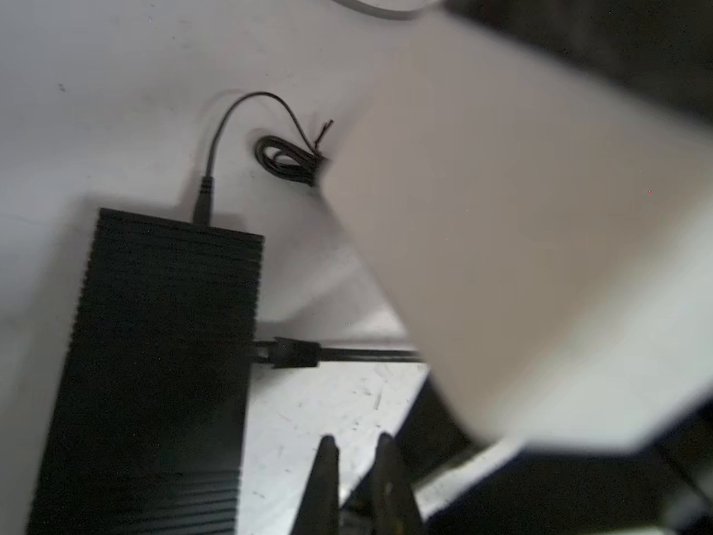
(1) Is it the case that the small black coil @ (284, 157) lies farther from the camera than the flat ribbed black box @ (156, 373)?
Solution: Yes.
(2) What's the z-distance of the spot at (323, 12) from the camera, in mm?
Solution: 250 millimetres.
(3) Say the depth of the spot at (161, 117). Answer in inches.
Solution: 7.4 inches.
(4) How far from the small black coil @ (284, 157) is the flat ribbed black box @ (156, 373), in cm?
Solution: 12.1 centimetres.
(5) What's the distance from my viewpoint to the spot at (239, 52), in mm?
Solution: 214 millimetres.
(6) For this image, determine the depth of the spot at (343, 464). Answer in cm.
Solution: 19.6 centimetres.
